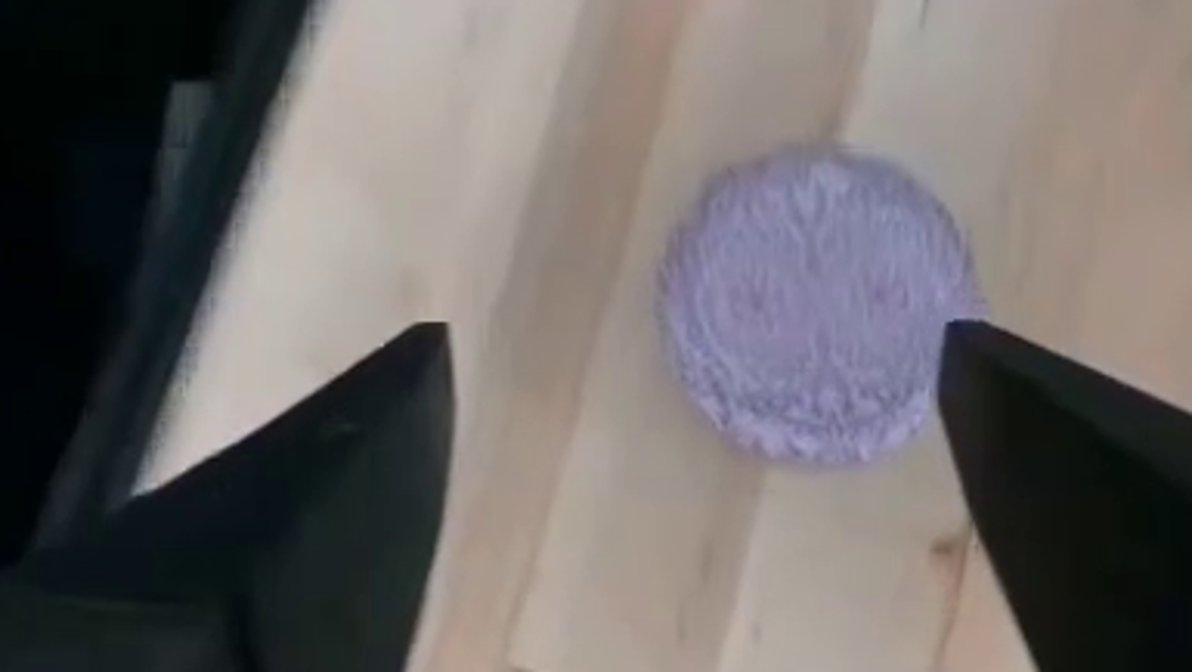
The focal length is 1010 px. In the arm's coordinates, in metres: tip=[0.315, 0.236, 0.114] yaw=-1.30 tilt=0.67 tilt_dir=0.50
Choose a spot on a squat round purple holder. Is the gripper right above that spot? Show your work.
Squat round purple holder: pixel (812, 274)
Spot straight below the gripper: (762, 428)
Offset right in the picture ≈ 0.011 m
Offset up in the picture ≈ 0.028 m
Picture right, in the arm's axes = (cos(yaw), sin(yaw)) = (cos(-1.30), sin(-1.30)) = (0.267, -0.964)
Picture up, in the arm's axes = (-sin(yaw), cos(yaw)) = (0.964, 0.267)
Move = offset right × picture right + offset up × picture up = 0.011 × (0.267, -0.964) + 0.028 × (0.964, 0.267) = (0.030, -0.003) m
Goal = tip + move = (0.315, 0.236) + (0.030, -0.003) = (0.345, 0.233) m
Distance to move = √(0.030² + (-0.003)²) = 0.030 m
Lined up (within 0.02 m)? 0.030 ≥ 0.02, so no
